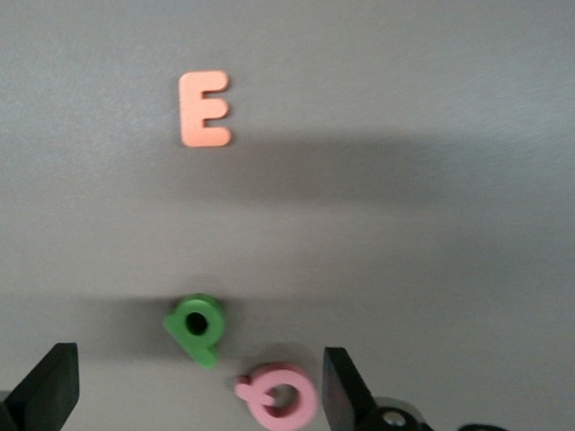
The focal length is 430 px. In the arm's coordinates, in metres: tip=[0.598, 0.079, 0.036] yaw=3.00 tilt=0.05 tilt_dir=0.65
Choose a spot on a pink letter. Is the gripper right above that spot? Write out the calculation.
Pink letter: pixel (254, 389)
Where the gripper would land: (207, 333)
Error right in the image ≈ 0.021 m
Error up in the image ≈ -0.029 m
Image right, in the arm's axes = (cos(yaw), sin(yaw)) = (cos(3.00), sin(3.00)) = (-0.990, 0.141)
Image up, in the arm's axes = (-sin(yaw), cos(yaw)) = (-0.141, -0.990)
Move = error right · image right + error up · image up = 0.021 · (-0.990, 0.141) + (-0.029) · (-0.141, -0.990) = (-0.017, 0.032) m
New position = tip + move = (0.598, 0.079) + (-0.017, 0.032) = (0.581, 0.111) m
Length of the move = √((-0.017)² + 0.032²) = 0.036 m
Lined up (within 0.02 m)? 0.036 ≥ 0.02, so no
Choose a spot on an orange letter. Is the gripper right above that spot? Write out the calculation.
Orange letter: pixel (198, 108)
Where the gripper would land: (207, 333)
Error right in the image ≈ -0.001 m
Error up in the image ≈ 0.101 m
Image right, in the arm's axes = (cos(yaw), sin(yaw)) = (cos(3.00), sin(3.00)) = (-0.990, 0.141)
Image up, in the arm's axes = (-sin(yaw), cos(yaw)) = (-0.141, -0.990)
Move = error right · image right + error up · image up = -0.001 · (-0.990, 0.141) + 0.101 · (-0.141, -0.990) = (-0.013, -0.100) m
New position = tip + move = (0.598, 0.079) + (-0.013, -0.100) = (0.585, -0.021) m
Length of the move = √((-0.013)² + (-0.100)²) = 0.101 m
Lined up (within 0.02 m)? 0.101 ≥ 0.02, so no
